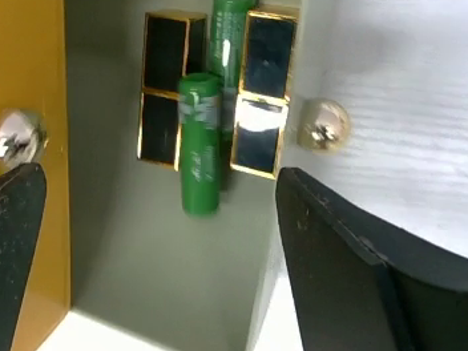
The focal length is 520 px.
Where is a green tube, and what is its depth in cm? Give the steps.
Pixel: (201, 87)
Opposite edges: (181, 144), (218, 144)
Apparent size = 218 − 181 = 37 px
Physical size ≈ 1.7 cm
Distance from the camera = focal length × physical size / apparent size = 520 × 1.7 / 37 = 23.9 cm
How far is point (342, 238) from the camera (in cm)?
9.2
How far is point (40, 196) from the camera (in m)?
0.149
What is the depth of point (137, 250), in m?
0.267
